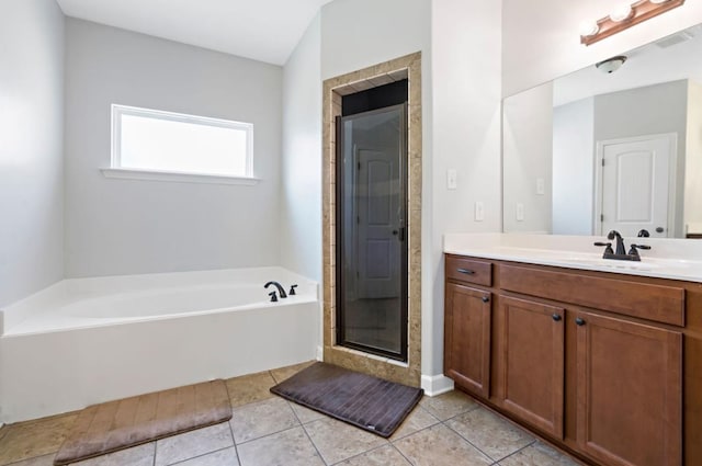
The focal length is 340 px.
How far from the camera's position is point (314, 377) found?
229 cm

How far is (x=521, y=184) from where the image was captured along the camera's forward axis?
226 centimetres

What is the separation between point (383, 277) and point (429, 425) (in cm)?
102

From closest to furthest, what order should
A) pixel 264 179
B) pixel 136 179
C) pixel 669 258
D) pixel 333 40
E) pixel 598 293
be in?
1. pixel 598 293
2. pixel 669 258
3. pixel 333 40
4. pixel 136 179
5. pixel 264 179

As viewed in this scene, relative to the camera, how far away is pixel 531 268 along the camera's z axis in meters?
1.62

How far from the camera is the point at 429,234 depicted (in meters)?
2.08

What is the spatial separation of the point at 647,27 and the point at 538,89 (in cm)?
57

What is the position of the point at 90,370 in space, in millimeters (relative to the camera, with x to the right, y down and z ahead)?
(-1506, 792, 1940)

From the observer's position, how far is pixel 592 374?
1.35 metres

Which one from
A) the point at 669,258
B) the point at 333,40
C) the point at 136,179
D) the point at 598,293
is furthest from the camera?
the point at 136,179

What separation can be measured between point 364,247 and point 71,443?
1.95m

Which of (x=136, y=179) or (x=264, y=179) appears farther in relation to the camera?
(x=264, y=179)

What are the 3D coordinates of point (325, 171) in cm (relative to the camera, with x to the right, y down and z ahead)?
(-20, -47, 256)

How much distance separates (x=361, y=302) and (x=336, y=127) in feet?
4.42

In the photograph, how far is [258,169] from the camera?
348 cm

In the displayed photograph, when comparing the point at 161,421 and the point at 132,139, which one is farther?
the point at 132,139

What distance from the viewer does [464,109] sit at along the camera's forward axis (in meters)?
2.16

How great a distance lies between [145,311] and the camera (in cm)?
287

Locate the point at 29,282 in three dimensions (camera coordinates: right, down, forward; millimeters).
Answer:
(-2049, 314, 2137)

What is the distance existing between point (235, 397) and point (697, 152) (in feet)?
8.77

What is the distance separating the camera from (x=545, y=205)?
2129mm

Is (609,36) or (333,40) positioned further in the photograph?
(333,40)

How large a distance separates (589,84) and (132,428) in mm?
3087
